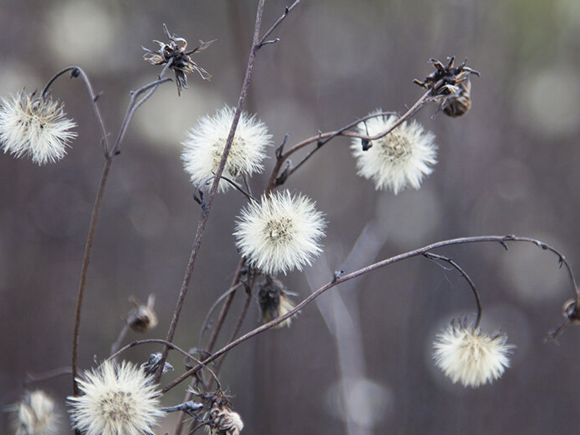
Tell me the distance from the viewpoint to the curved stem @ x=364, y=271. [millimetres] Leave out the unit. 152
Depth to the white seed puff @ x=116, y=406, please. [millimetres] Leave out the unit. 146
